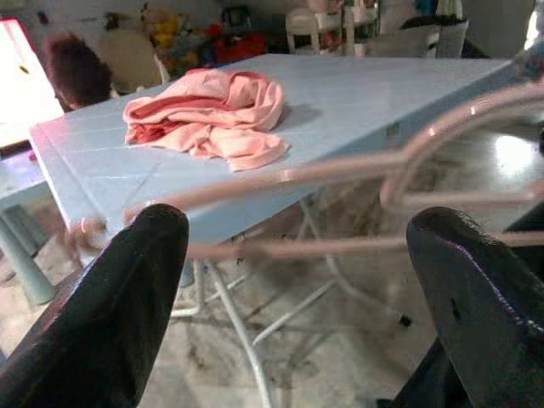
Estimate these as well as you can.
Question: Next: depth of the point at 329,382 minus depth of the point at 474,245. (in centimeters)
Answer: about 82.6 cm

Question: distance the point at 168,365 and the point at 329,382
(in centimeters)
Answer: about 47.4 cm

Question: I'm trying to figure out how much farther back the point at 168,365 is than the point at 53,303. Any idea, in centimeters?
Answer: about 96.0 cm

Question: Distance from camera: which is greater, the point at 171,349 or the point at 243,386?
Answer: the point at 171,349

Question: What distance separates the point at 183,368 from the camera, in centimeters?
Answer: about 100.5 cm

